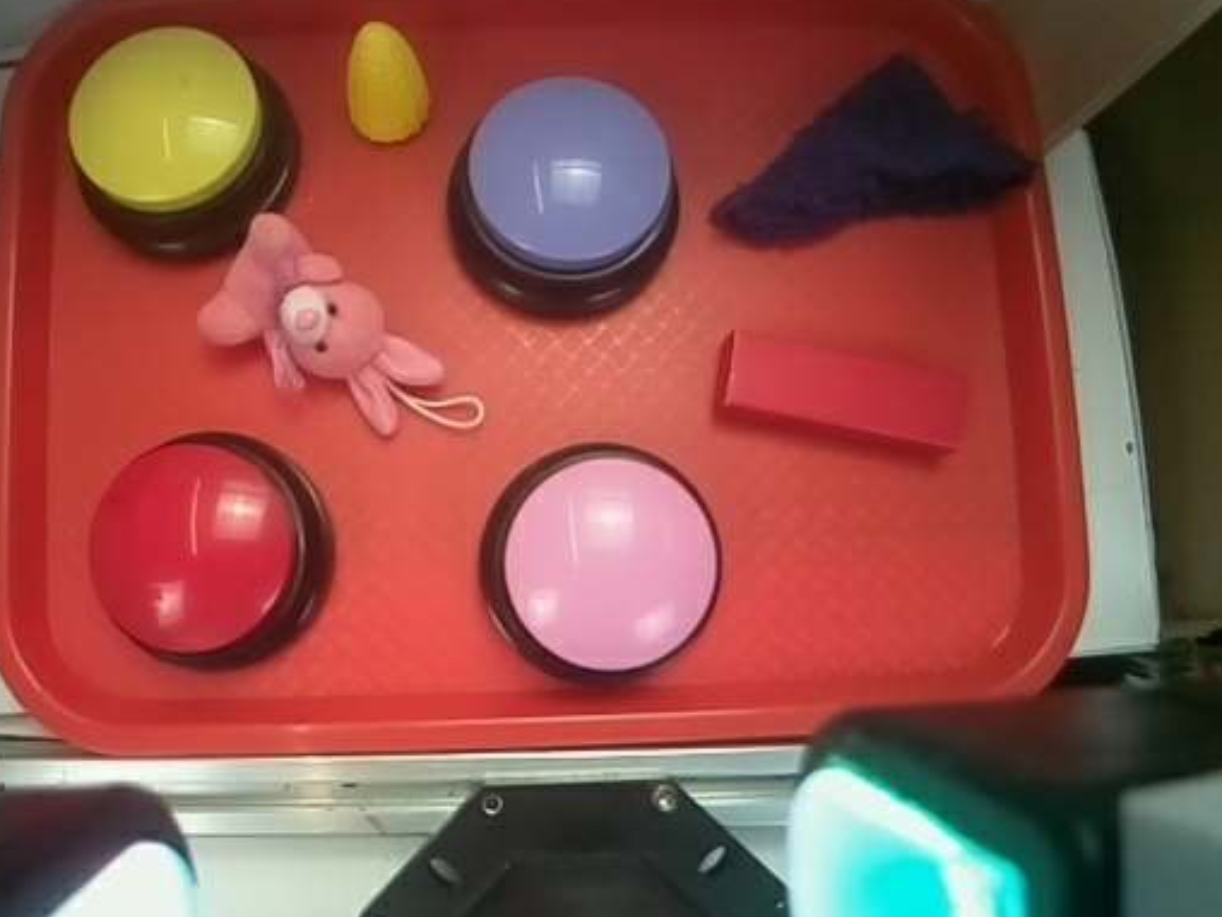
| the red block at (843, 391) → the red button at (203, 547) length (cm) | 24 |
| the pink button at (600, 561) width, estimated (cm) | 8 |
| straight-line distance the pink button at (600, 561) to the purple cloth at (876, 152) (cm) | 20 |
